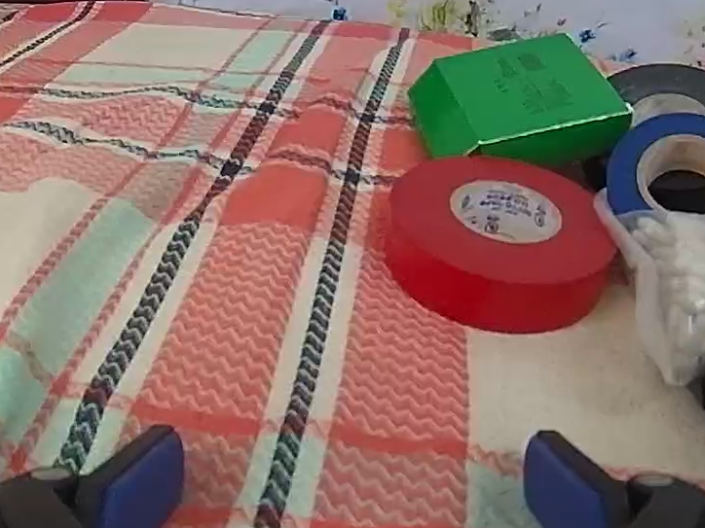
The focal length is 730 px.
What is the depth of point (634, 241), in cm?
19.2
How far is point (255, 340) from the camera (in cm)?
18.4
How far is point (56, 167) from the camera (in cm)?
24.2
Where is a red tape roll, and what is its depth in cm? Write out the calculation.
Location: (493, 242)
Endpoints: (386, 234), (614, 255)
Apparent span = sqrt((614 - 386)**2 + (255 - 234)**2) = 229 px
Actual span ~ 6.7 cm
Distance = focal length * actual span / apparent span = 730 * 6.7 / 229 = 21.4 cm
